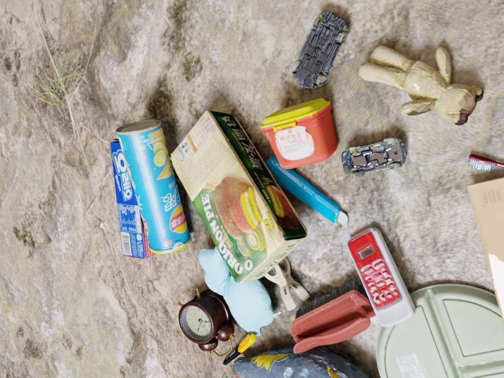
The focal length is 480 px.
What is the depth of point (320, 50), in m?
0.644
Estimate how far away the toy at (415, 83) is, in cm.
60.5
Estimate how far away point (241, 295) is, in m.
0.767
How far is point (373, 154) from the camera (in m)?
0.640
